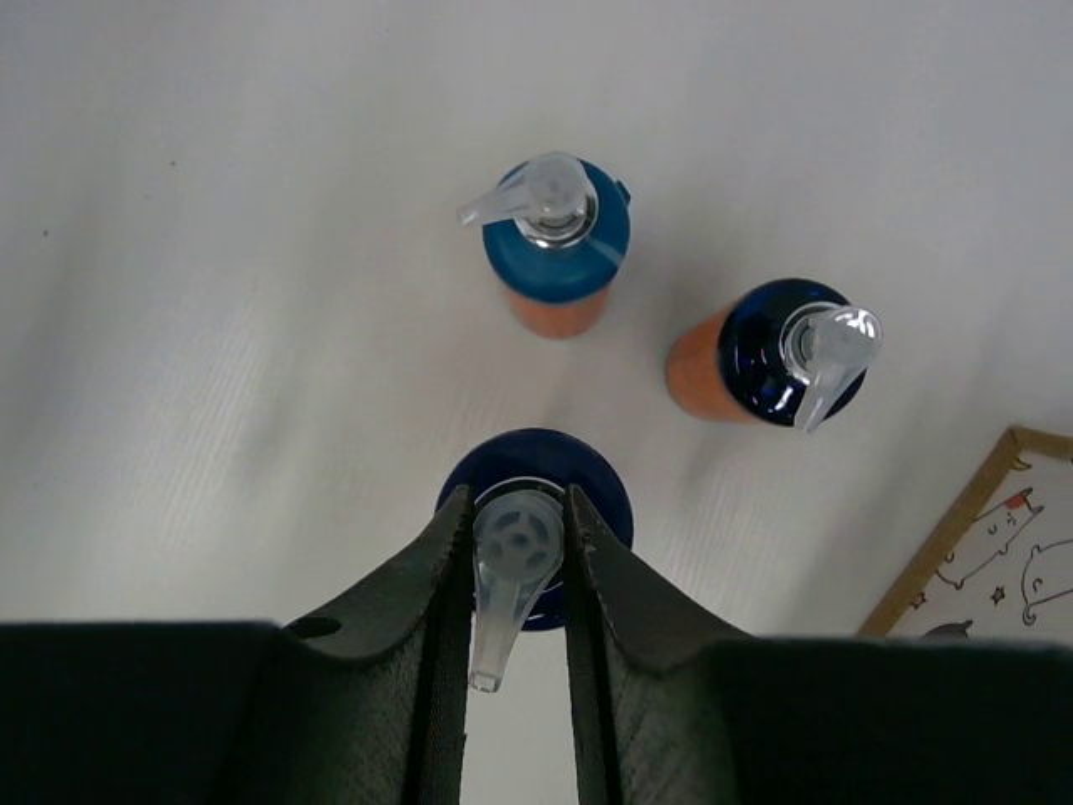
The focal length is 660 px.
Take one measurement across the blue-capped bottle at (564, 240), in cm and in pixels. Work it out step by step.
Physical span ≈ 5.5 cm
Opposite edges: (500, 279), (628, 203)
Apparent span = √((628 - 500)² + (279 - 203)²) = 149 px
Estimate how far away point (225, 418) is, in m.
0.383
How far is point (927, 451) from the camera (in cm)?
36.9
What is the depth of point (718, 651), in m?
0.041
